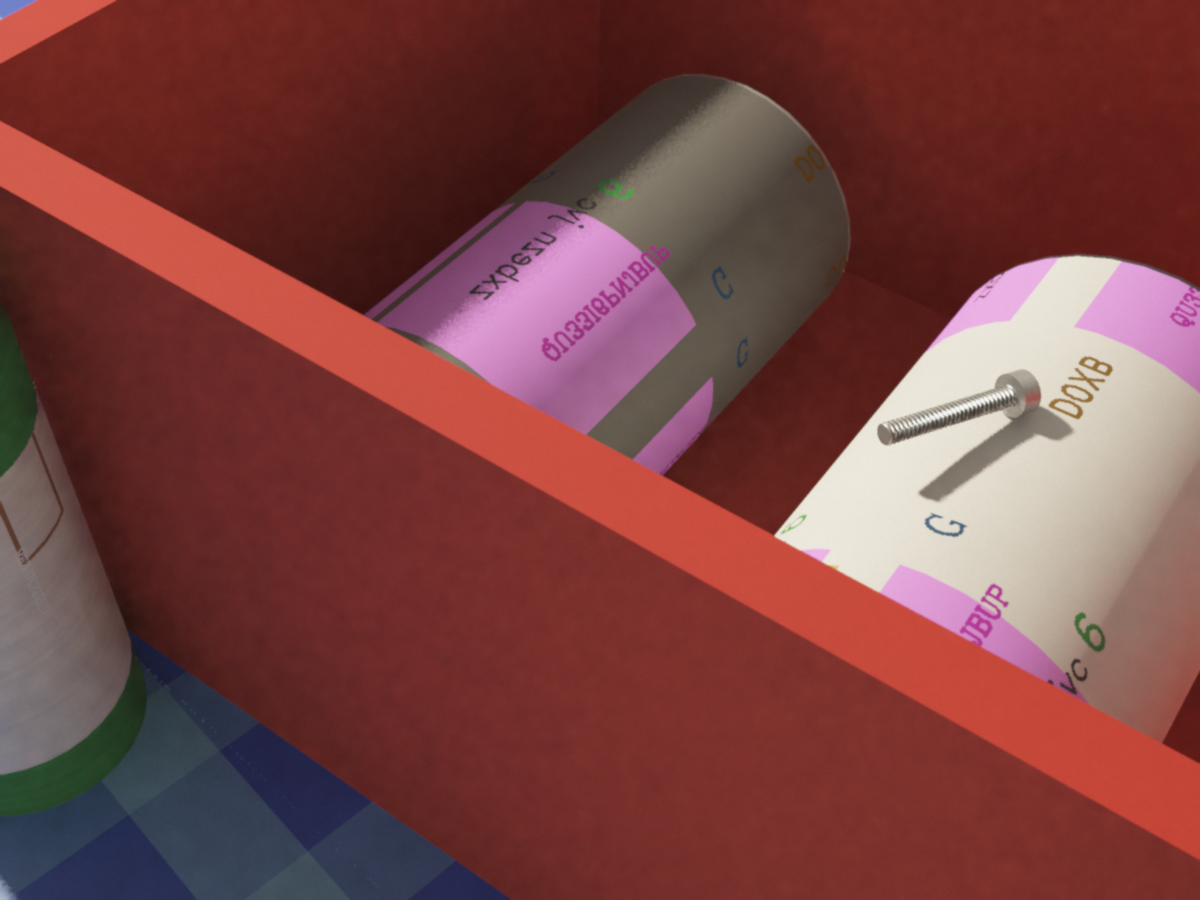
Query: Work out how far the bolt at 1003,398 is from the camera's viewpoint. Use inches.
Result: 9.5
Query: Give me the depth of point 50,165. Use inches.
Result: 8.5
Query: Distance of point 1033,133 from the lens, in inches?
Result: 12.8
Query: What's the as-the-crow-flies distance from the bolt at 1003,398 to point 133,627, in inches?
Result: 7.1
